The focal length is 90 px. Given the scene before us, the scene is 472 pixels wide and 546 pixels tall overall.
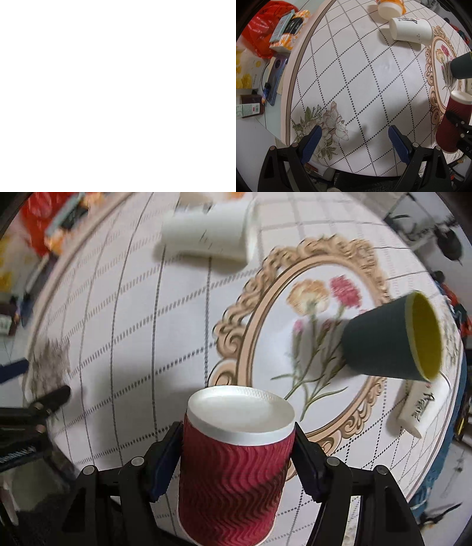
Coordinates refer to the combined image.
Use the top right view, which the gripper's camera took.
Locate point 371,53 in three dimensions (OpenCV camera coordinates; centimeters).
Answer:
(3.5, -9.4, 16.4)

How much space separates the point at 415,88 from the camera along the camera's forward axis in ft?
0.517

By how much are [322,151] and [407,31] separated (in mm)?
316

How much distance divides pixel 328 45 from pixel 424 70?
22.5 centimetres

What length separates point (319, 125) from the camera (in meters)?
0.181

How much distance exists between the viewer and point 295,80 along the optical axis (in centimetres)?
18.3

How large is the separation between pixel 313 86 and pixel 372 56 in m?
0.140

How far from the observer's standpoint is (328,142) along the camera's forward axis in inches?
7.13

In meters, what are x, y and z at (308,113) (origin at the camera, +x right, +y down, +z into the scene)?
(-0.104, 0.031, 0.182)

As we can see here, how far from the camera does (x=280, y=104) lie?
0.189 meters

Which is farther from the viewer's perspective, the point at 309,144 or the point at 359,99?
the point at 359,99

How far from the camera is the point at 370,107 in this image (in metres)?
0.169

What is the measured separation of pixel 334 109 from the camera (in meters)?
0.176

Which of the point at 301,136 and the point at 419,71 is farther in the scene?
the point at 301,136

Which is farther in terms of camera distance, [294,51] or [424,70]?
[294,51]

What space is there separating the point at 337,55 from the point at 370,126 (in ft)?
0.523

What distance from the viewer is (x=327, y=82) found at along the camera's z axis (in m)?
0.175
